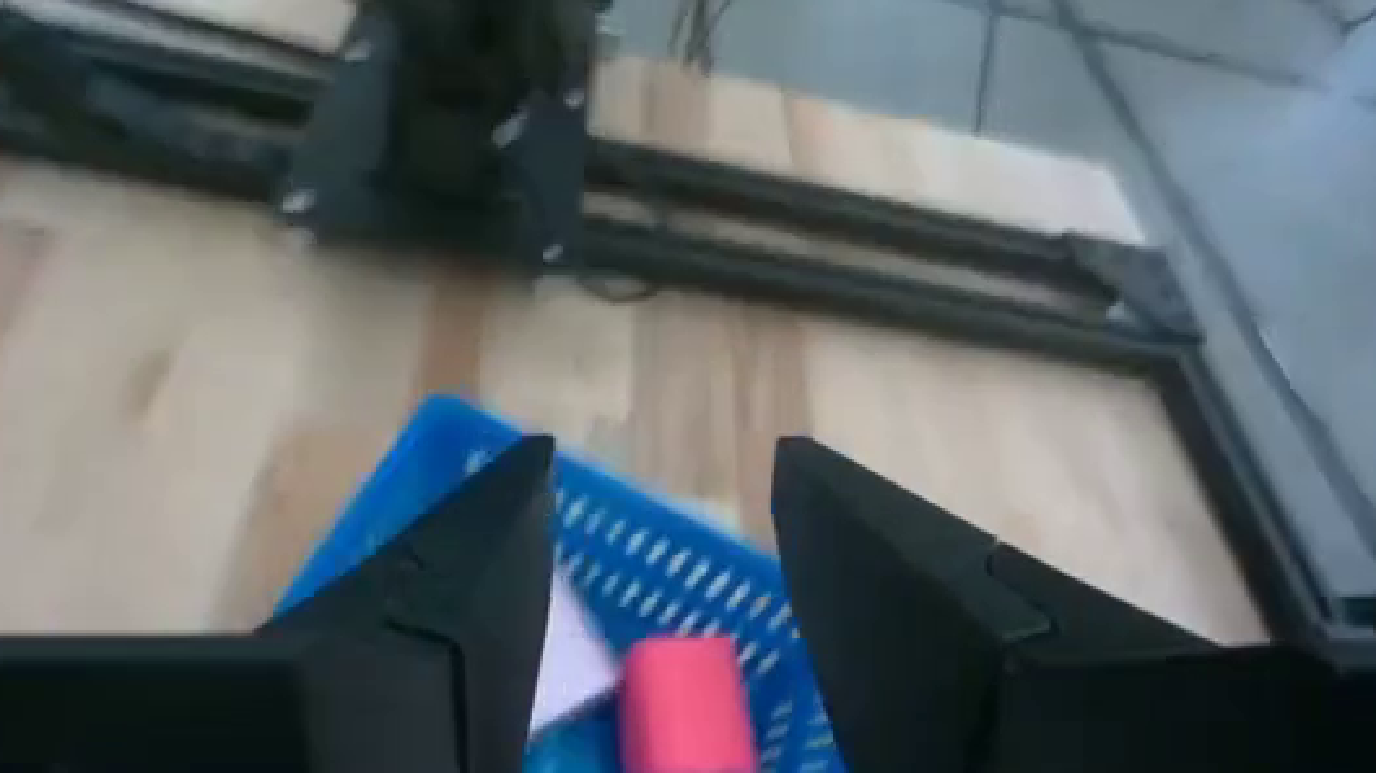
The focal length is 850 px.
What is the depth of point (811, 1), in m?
2.455
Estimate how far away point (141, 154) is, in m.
0.348
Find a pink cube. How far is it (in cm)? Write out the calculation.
Location: (681, 706)
Edge pixels: (619, 708), (749, 708)
Apparent span = 749 - 619 = 130 px
Physical span ~ 3.6 cm
Depth = focal length * physical span / apparent span = 850 * 3.6 / 130 = 23.5 cm
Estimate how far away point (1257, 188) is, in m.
2.352
